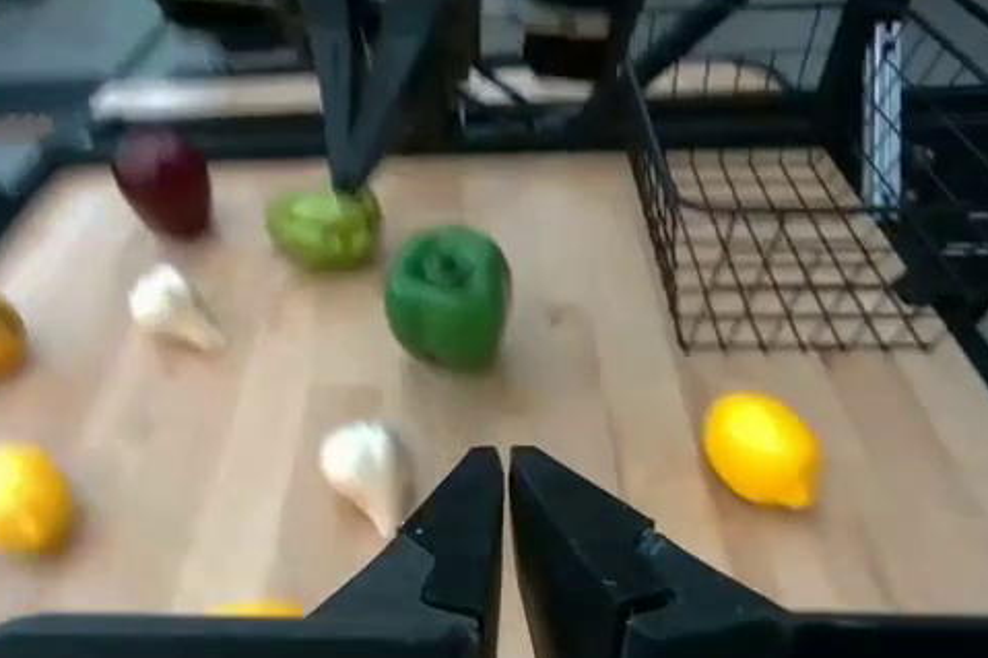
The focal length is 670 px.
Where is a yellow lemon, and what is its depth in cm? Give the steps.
Location: (762, 446)
Opposite edges: (753, 503), (769, 396)
Apparent size = sqrt((769 - 753)**2 + (503 - 396)**2) = 108 px
Physical size ~ 5.6 cm
Distance = focal length * physical size / apparent size = 670 * 5.6 / 108 = 34.7 cm
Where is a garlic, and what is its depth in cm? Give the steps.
Location: (168, 306)
Opposite edges: (143, 275), (193, 346)
Apparent size = sqrt((193 - 143)**2 + (346 - 275)**2) = 87 px
Physical size ~ 5.8 cm
Distance = focal length * physical size / apparent size = 670 * 5.8 / 87 = 44.7 cm
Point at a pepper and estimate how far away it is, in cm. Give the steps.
Location: (450, 281)
Opposite edges: (448, 227), (448, 368)
Apparent size = 368 - 227 = 141 px
Physical size ~ 8.6 cm
Distance = focal length * physical size / apparent size = 670 * 8.6 / 141 = 40.9 cm
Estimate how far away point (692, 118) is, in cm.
63.4
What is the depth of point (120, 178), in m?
0.518
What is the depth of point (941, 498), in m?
0.359
